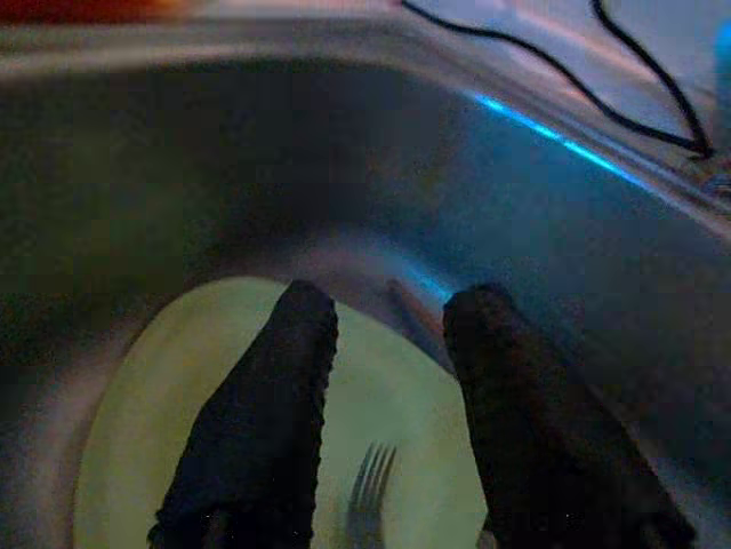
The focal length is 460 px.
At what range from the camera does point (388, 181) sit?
0.350m

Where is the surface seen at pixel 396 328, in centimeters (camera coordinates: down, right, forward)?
(4.8, 2.5, 35.3)

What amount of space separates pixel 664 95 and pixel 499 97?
0.111m

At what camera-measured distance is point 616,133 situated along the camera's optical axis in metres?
0.319

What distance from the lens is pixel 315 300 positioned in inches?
3.52

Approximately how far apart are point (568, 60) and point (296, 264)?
0.260 meters

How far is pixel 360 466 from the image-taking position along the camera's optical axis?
255 mm

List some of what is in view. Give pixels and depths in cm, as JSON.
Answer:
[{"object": "fork", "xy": [368, 494], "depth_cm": 24.6}]

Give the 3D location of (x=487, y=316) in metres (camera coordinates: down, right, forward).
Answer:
(0.009, 0.023, 0.086)

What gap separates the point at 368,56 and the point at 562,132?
0.138m

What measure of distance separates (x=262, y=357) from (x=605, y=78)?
1.171 ft

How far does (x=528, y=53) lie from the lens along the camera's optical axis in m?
0.366

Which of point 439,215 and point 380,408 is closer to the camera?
point 380,408

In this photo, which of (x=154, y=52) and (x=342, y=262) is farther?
(x=342, y=262)

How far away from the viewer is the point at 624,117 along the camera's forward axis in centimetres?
33.0

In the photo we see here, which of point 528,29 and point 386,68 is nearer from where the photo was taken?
point 386,68

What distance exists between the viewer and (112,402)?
9.96 inches

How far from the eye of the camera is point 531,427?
0.064m
